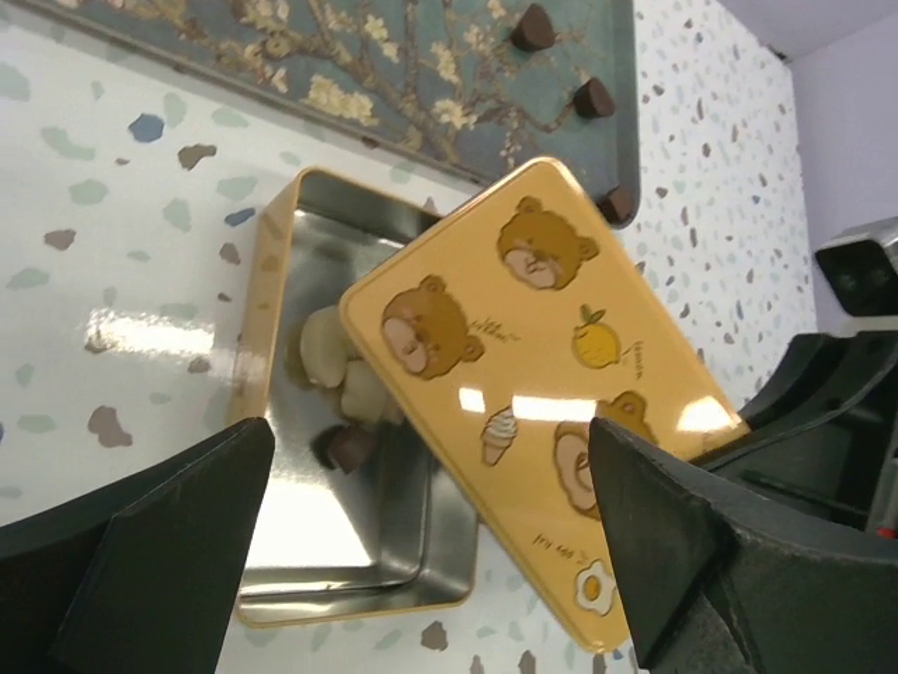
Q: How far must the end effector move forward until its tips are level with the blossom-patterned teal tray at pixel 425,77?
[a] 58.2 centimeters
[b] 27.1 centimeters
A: b
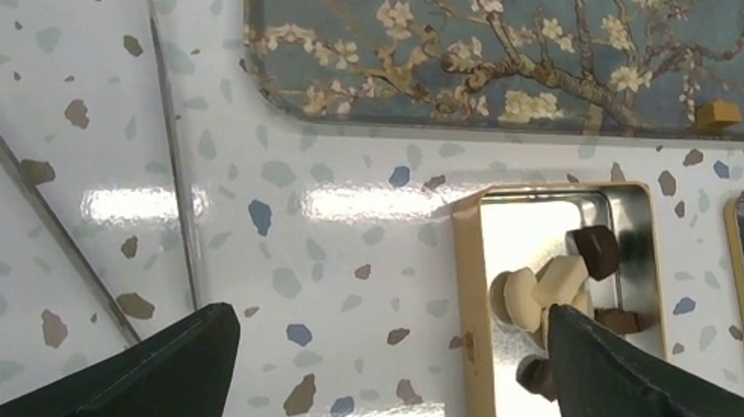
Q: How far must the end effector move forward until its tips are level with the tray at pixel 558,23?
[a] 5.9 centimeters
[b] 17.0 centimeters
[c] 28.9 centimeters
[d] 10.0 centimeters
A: c
